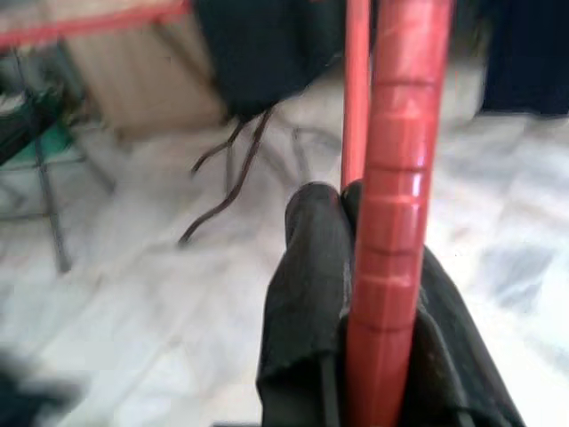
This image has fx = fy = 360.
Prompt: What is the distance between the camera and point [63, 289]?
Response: ~1046 mm

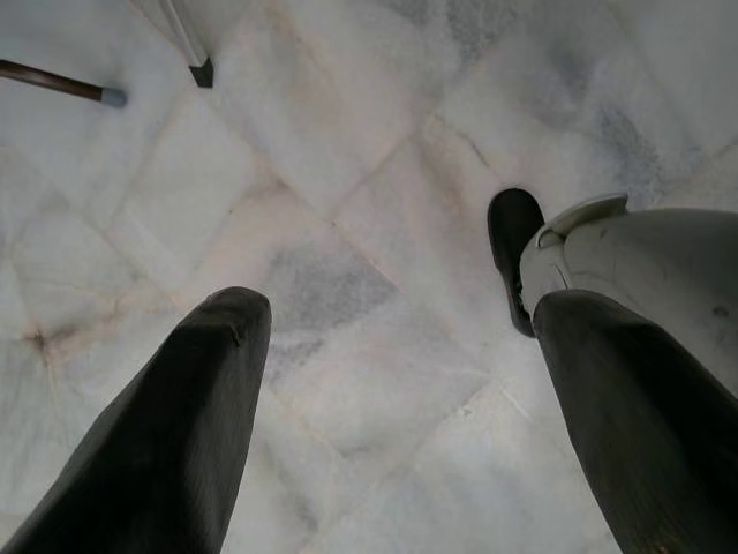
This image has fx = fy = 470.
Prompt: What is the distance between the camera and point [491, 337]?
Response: ~626 mm

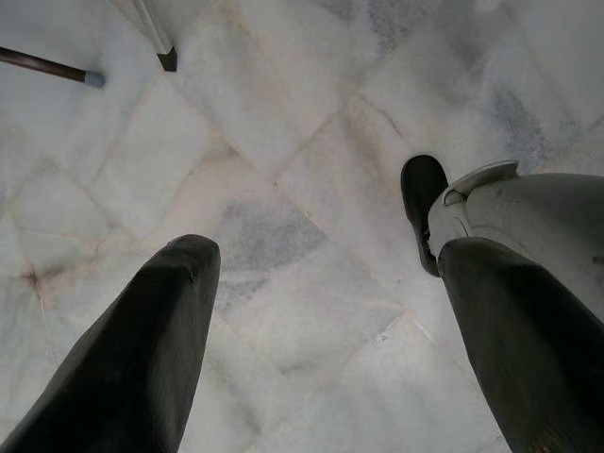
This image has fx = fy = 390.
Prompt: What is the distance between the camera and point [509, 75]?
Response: ~558 mm

